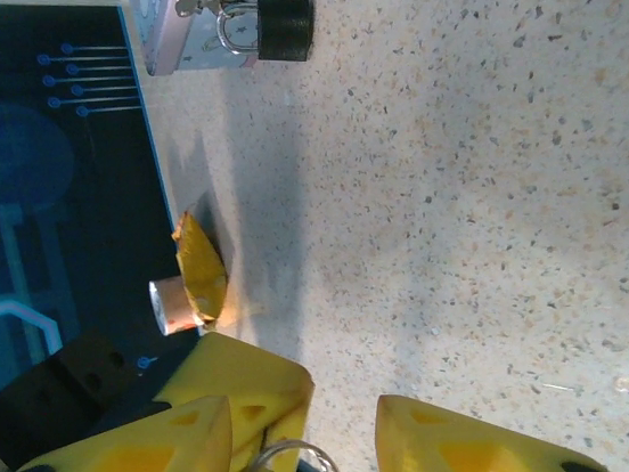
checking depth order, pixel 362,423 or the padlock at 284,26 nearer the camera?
The padlock at 284,26 is nearer.
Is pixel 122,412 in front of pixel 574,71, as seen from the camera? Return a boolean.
true
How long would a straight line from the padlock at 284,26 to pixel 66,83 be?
Roughly 64.2 cm.
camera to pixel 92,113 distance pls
Depth: 74.1 cm.
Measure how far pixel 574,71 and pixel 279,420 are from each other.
Around 13.2 cm.
